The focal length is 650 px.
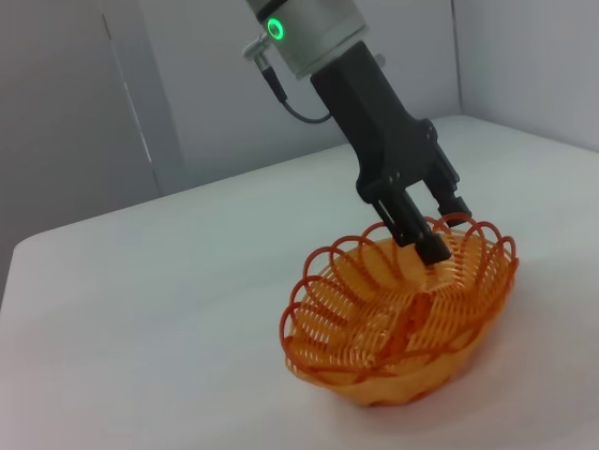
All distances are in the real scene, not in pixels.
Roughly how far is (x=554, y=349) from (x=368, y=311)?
0.374ft

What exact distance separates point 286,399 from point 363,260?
0.349ft

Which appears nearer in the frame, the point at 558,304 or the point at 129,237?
the point at 558,304

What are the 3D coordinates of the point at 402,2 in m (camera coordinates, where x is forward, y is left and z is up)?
(0.864, -0.137, 0.295)

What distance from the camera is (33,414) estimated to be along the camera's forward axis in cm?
42.8

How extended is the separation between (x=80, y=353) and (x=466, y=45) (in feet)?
2.119

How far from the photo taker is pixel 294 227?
63.3 cm

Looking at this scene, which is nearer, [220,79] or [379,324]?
[379,324]

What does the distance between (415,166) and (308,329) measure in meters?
0.116

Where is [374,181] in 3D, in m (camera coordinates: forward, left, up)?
(0.373, -0.043, 0.025)

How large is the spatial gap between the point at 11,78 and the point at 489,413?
2.780 ft

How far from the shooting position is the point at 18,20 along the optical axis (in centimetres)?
91.6

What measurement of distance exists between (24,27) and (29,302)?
0.491 meters

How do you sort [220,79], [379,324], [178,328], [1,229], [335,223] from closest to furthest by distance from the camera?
[379,324] → [178,328] → [335,223] → [220,79] → [1,229]

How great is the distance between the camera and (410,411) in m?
0.350

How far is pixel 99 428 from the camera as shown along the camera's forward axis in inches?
15.67

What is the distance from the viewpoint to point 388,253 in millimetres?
434

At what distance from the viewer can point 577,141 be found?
2.298ft

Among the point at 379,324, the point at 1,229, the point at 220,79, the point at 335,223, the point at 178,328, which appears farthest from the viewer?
the point at 1,229

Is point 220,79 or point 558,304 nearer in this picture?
point 558,304

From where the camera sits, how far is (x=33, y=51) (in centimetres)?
93.5

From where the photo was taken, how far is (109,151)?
101.3 centimetres

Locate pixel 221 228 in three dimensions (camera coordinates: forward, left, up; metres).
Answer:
(0.672, 0.081, -0.004)
